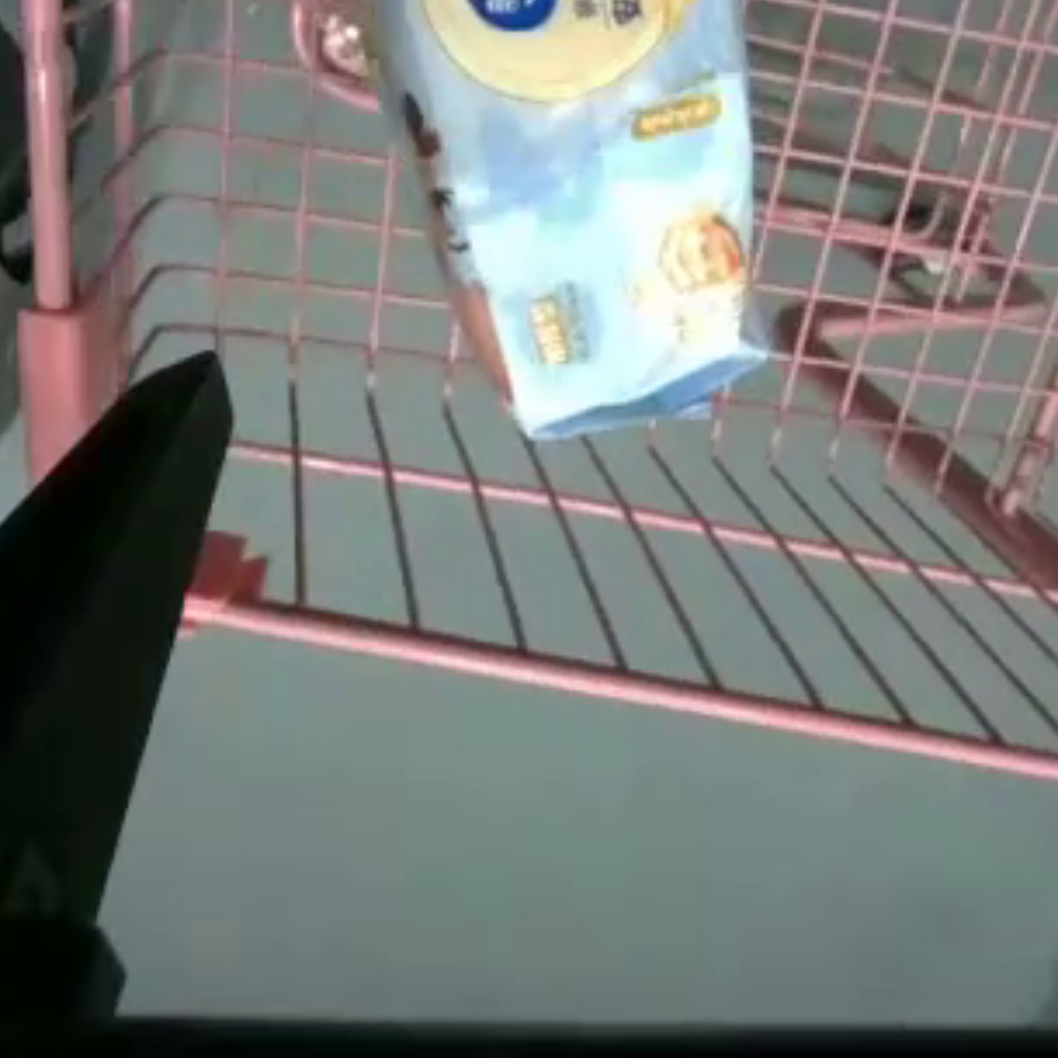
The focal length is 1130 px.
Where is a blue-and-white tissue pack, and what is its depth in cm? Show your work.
Location: (567, 116)
Edge pixels: (410, 127), (747, 82)
Span in pixels = sqrt((747 - 410)^2 + (127 - 82)^2) = 340 px
Real span: about 7.5 cm
Distance = focal length * real span / span in pixels = 1130 * 7.5 / 340 = 24.9 cm
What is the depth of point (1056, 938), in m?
1.525
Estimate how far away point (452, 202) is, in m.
0.248
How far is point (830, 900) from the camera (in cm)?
144.7
